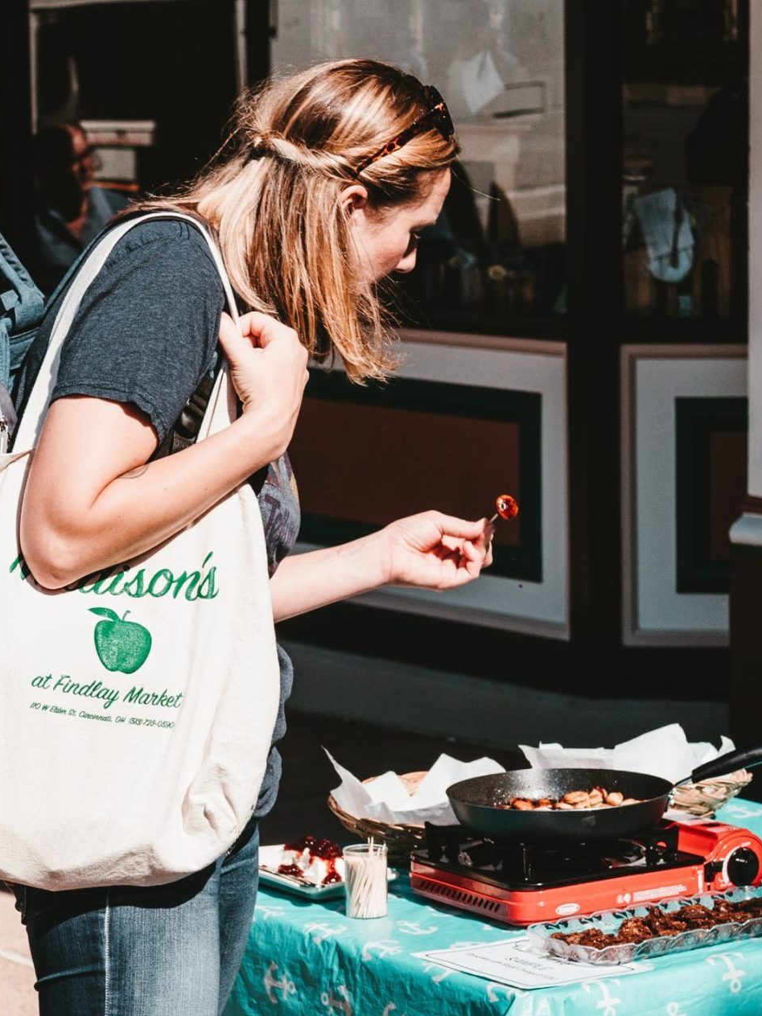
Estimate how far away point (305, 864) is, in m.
3.229
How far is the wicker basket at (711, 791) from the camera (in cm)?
333.6
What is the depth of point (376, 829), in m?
3.297
